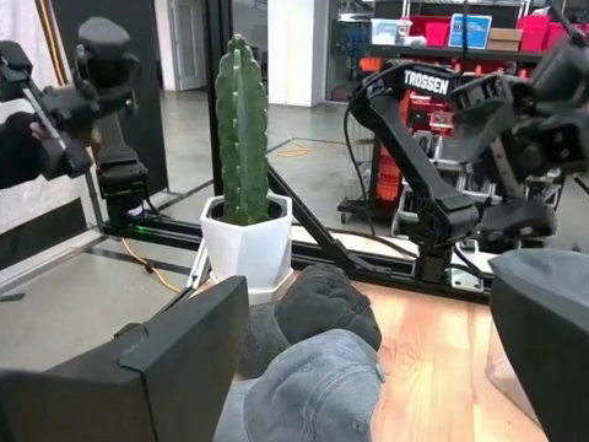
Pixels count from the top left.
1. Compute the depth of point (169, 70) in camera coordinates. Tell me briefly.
About 204.1 inches from the camera.
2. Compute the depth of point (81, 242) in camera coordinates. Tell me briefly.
About 105.0 inches from the camera.
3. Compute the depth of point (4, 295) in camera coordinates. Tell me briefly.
About 86.0 inches from the camera.
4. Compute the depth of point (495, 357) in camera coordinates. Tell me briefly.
About 19.9 inches from the camera.
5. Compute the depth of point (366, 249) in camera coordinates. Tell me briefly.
About 30.8 inches from the camera.
